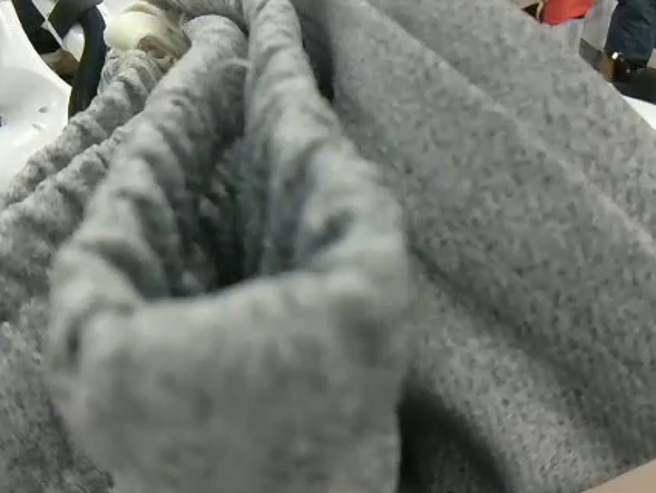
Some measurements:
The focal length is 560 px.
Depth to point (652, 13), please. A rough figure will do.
about 3.1 m
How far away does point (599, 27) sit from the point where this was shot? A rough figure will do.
about 3.5 m
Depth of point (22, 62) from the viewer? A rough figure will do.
about 0.6 m
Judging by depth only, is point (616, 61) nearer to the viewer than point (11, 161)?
nope
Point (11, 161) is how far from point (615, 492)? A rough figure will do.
about 0.7 m
